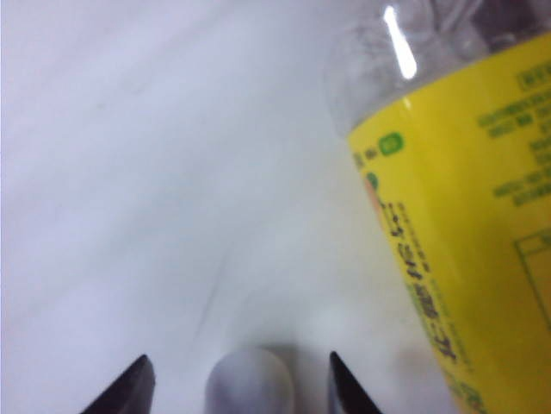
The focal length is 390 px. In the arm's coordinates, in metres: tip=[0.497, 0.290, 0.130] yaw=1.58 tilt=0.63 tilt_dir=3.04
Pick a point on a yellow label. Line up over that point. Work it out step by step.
Yellow label: pixel (469, 224)
Going straight down, the gripper lands at: (246, 325)
Offset right in the image ≈ 0.046 m
Offset up in the image ≈ 0.033 m
Image right, in the arm's axes = (cos(yaw), sin(yaw)) = (cos(1.58), sin(1.58)) = (-0.009, 1.000)
Image up, in the arm's axes = (-sin(yaw), cos(yaw)) = (-1.000, -0.009)
Move = offset right × image right + offset up × image up = 0.046 × (-0.009, 1.000) + 0.033 × (-1.000, -0.009) = (-0.033, 0.046) m
Goal = tip + move = (0.497, 0.290) + (-0.033, 0.046) = (0.464, 0.336) m
Length of the move = √((-0.033)² + 0.046²) = 0.057 m
Lined up to begin with (within 0.02 m)? 0.057 ≥ 0.02, so no
